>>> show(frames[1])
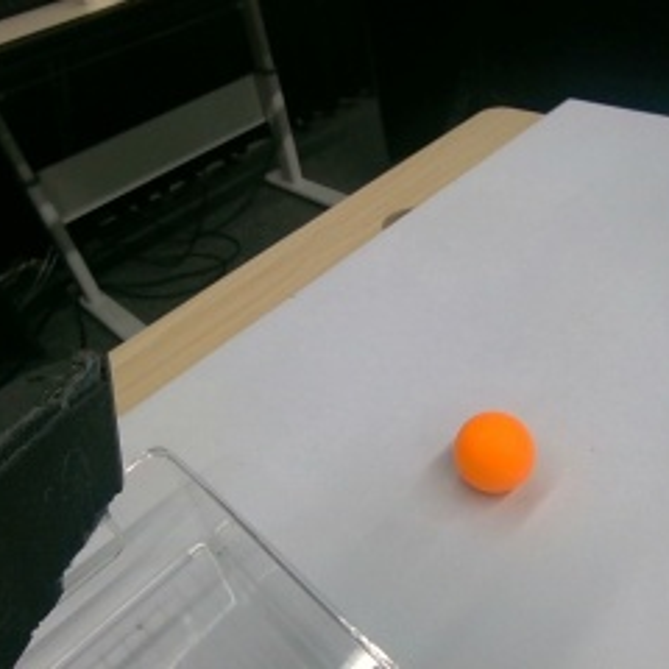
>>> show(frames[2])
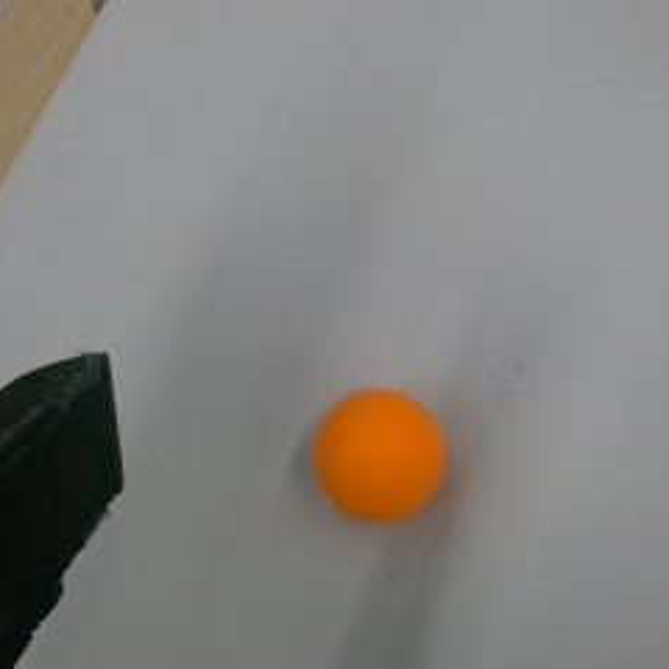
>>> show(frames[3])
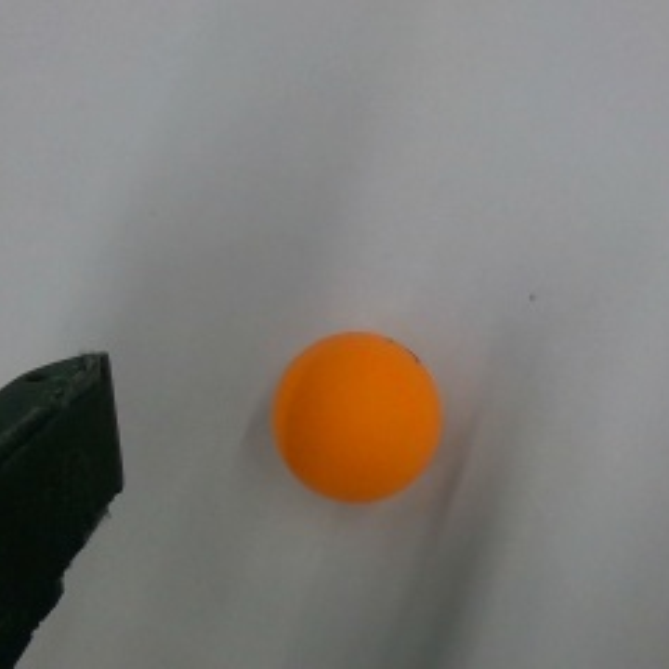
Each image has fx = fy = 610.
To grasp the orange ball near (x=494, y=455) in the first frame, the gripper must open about 4.2 centimetres.
